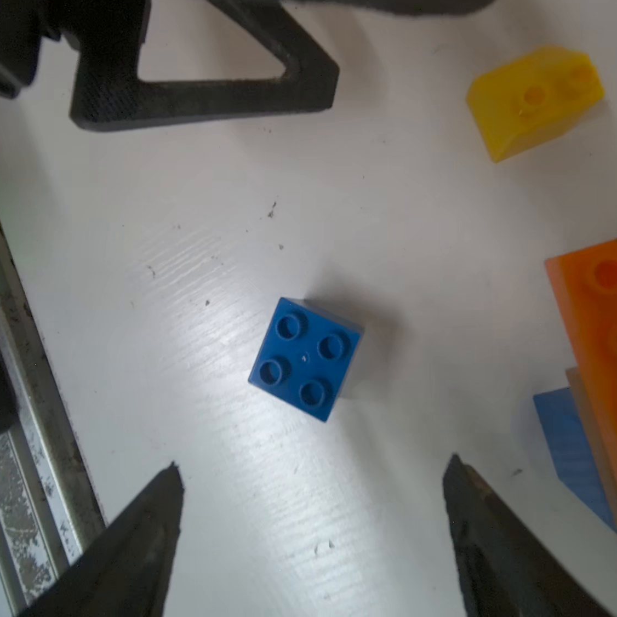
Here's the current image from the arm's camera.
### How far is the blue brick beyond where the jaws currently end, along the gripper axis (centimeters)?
approx. 4.0 cm

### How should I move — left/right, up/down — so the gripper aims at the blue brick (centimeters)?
0.0 cm right and 1.1 cm up

